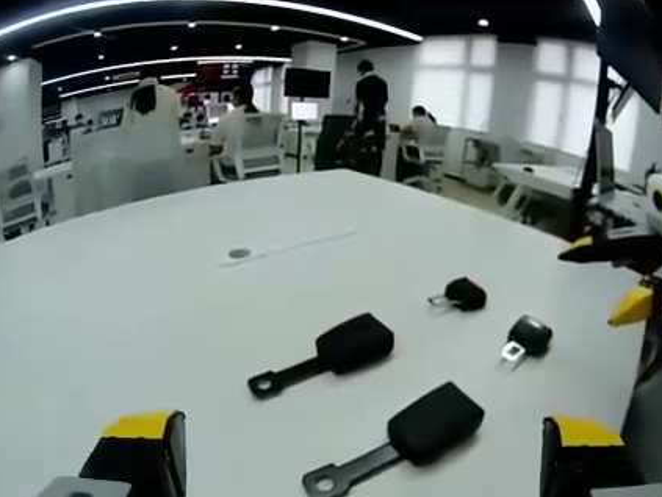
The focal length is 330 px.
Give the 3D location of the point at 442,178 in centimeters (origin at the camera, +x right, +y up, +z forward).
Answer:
(157.8, 101.2, 450.8)

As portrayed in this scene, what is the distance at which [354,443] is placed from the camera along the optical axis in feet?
0.809

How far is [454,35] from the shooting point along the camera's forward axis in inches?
153.16

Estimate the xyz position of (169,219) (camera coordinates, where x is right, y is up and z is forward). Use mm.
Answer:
(-408, 75, 768)

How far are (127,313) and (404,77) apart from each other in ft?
17.869

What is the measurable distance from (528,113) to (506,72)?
2.102 ft

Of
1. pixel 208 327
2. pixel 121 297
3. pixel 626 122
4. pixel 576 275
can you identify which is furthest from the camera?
pixel 626 122

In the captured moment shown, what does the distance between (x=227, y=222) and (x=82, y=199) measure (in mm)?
855

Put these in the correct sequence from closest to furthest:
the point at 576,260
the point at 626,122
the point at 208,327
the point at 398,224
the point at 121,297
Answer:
the point at 576,260 → the point at 208,327 → the point at 121,297 → the point at 398,224 → the point at 626,122

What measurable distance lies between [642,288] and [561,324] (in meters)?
0.219

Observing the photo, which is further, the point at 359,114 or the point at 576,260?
the point at 359,114

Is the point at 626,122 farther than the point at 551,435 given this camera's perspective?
Yes

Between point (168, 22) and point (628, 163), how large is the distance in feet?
20.177

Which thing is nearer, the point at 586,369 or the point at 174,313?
the point at 586,369

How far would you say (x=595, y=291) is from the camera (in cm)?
47.5

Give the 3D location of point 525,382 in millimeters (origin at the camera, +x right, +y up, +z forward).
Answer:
(211, -146, 298)

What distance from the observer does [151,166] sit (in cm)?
128.5

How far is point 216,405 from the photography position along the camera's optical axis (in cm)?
27.9

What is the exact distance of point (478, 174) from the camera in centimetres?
427.7

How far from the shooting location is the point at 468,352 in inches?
13.82

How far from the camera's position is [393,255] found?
1.938 feet

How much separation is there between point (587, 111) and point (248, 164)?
3773 mm

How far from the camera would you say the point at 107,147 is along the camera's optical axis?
1.086m
